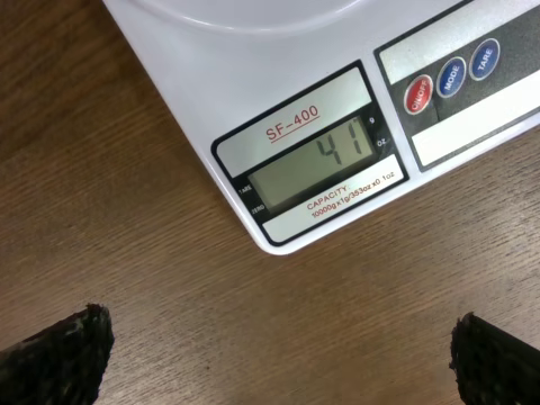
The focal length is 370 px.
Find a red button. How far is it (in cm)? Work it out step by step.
Location: (419, 91)
Opposite edges: (409, 112), (428, 75)
Apparent span = √((428 - 409)² + (112 - 75)²) = 42 px
True span ≈ 1.6 cm
Depth = focal length × true span / apparent span = 370 × 1.6 / 42 = 14.1 cm
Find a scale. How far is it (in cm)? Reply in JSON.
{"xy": [339, 97], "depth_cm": 14.5}
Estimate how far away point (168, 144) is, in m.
0.168
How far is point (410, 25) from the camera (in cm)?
13.7
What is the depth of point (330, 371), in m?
0.207
